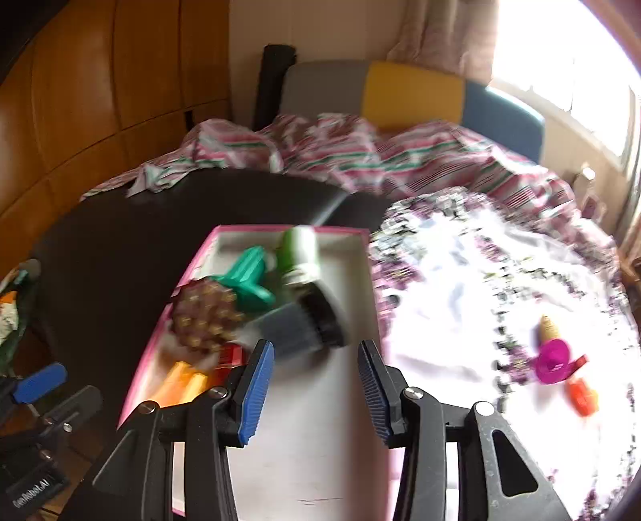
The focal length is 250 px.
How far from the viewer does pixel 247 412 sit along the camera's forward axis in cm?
7.1

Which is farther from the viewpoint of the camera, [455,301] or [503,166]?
[503,166]

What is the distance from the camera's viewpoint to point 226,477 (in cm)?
4.5

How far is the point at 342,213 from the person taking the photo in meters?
0.385

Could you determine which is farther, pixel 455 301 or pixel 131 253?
pixel 131 253

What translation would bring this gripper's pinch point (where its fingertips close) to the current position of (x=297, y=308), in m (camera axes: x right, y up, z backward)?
(-0.014, 0.016, -0.049)

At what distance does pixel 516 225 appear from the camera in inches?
15.53

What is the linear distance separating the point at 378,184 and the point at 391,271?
367 millimetres

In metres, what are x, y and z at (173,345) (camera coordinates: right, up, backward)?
(-0.132, -0.061, -0.197)

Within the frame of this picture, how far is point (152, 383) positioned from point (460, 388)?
267 mm

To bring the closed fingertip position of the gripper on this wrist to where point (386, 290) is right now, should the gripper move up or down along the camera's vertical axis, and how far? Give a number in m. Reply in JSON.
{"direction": "up", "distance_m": 0.025}

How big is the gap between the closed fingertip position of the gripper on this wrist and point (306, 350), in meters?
0.046

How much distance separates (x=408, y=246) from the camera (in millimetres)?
320

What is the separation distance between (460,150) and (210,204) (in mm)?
646

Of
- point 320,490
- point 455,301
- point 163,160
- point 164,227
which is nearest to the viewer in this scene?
point 320,490

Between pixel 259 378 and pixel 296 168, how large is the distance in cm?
62.2

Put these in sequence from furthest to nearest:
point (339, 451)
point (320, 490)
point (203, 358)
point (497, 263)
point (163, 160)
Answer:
point (163, 160) → point (497, 263) → point (203, 358) → point (339, 451) → point (320, 490)

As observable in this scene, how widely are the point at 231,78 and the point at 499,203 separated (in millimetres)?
1524

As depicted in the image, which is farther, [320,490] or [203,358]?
[203,358]

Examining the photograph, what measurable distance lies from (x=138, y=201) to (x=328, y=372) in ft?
1.849

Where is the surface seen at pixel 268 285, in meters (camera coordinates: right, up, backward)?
(-0.049, -0.006, -0.255)

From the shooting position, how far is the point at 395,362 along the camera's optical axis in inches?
7.71

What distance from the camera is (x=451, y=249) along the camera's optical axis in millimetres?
321

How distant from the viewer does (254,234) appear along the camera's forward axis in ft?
0.952

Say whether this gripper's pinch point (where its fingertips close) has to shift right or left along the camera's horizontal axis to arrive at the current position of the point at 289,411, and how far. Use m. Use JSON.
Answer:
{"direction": "left", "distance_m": 0.020}

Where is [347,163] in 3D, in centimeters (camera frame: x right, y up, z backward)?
(8.1, 29.5, -57.1)

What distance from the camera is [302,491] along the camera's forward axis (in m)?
0.120
